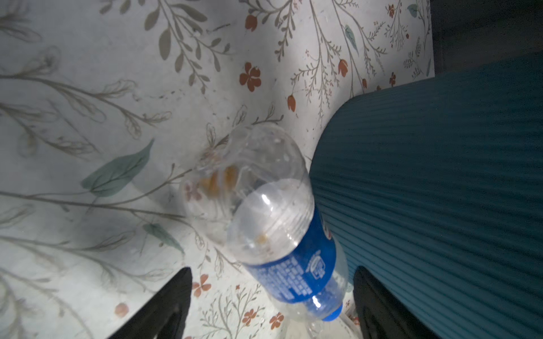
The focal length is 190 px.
For the TCP to aim directly at the blue-labelled bottle at column 287, row 258, the required in-plane correction is 0.8 cm right and 1.3 cm up.
